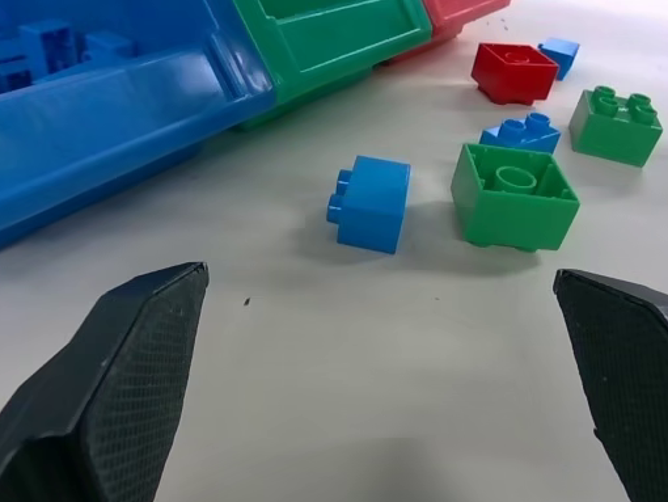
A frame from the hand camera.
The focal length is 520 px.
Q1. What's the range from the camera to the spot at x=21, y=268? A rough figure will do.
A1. 15 centimeters

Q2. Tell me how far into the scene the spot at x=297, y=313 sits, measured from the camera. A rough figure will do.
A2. 14 centimeters

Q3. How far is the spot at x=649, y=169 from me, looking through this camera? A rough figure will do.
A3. 24 centimeters

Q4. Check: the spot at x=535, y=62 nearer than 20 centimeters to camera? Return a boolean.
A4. False

